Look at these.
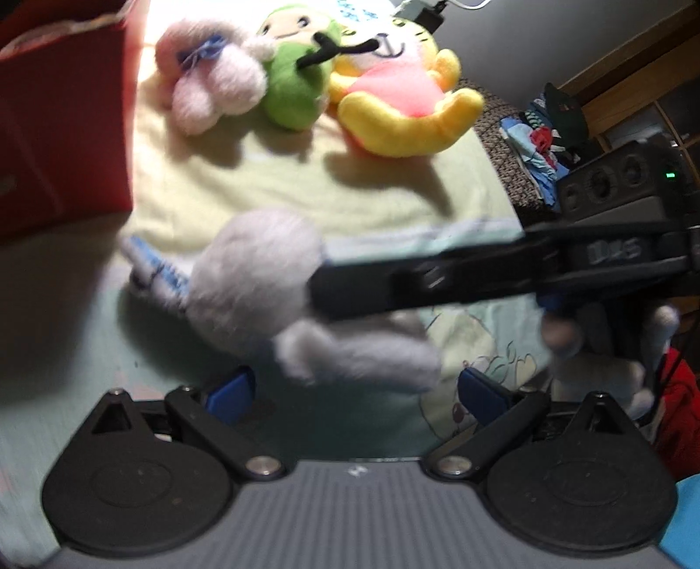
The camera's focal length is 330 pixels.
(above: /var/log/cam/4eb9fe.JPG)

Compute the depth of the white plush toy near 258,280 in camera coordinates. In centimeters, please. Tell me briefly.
Close to 11.5 centimetres.

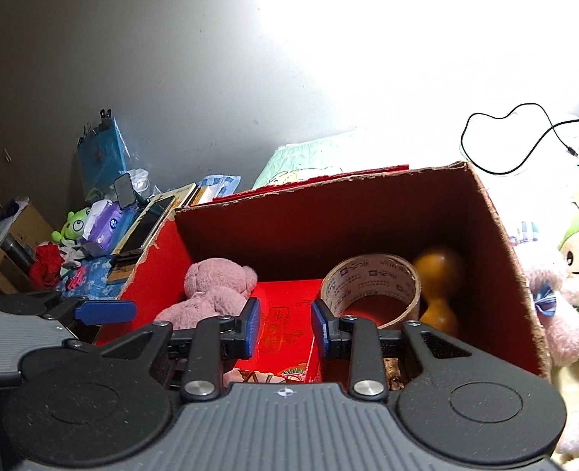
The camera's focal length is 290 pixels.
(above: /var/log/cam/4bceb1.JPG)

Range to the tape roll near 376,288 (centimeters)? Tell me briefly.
Somewhere near 27.3 centimetres.

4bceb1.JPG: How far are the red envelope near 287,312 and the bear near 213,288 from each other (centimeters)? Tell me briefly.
Just about 6.7 centimetres.

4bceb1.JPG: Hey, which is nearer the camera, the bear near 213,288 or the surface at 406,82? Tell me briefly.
The bear near 213,288, it seems.

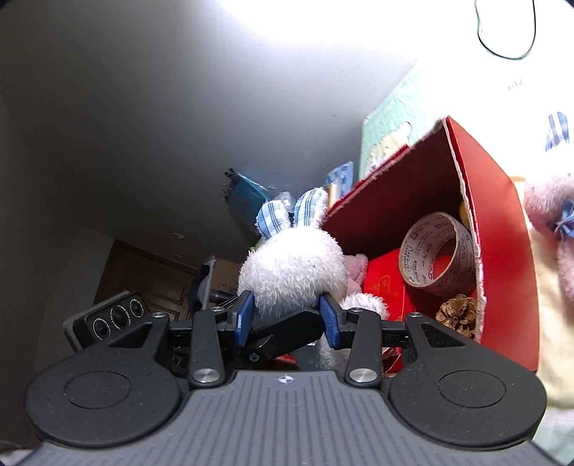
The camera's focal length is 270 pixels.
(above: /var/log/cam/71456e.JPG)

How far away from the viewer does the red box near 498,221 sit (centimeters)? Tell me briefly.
13.2 centimetres or so.

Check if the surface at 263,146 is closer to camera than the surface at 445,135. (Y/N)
N

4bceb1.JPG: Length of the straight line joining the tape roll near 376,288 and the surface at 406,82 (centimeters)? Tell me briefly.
~43.7 centimetres

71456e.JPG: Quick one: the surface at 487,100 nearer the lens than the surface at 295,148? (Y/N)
Y

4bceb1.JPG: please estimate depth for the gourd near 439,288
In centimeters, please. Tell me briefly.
It's about 21.6 centimetres away.

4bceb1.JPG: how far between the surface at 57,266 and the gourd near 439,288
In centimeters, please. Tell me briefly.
Around 83.9 centimetres, point to point.

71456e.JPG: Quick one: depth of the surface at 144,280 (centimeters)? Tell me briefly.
It's 230.8 centimetres away.

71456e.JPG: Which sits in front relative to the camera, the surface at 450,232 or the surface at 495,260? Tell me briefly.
The surface at 495,260 is closer.

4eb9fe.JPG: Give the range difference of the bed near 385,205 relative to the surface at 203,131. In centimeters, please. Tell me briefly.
It's 8.4 centimetres deeper.

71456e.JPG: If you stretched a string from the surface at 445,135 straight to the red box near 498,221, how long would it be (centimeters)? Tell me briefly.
That's roughly 8.3 centimetres.

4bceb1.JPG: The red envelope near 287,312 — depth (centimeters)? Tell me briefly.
I'd estimate 24.9 centimetres.

